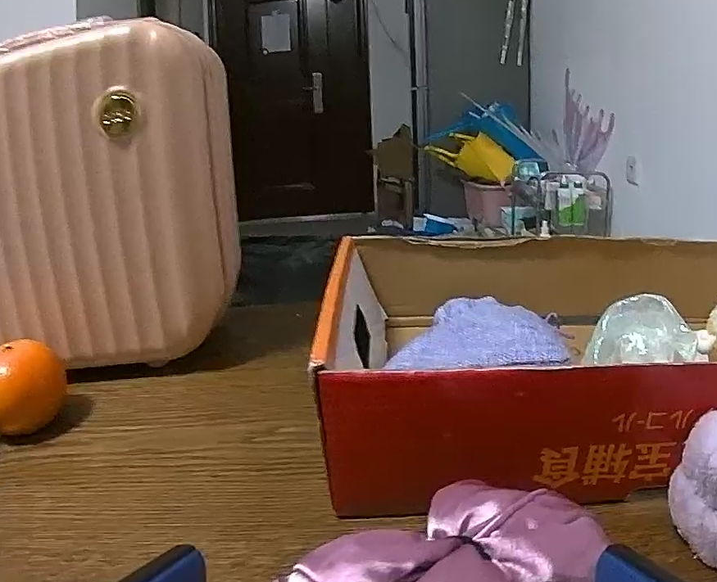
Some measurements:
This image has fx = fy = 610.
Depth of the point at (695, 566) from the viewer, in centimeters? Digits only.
19.7
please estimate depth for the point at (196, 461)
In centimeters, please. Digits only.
30.1
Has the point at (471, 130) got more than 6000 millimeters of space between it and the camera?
no
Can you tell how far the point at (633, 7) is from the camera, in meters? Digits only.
1.580
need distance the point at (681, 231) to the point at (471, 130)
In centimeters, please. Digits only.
138.0
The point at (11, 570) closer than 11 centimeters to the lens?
no
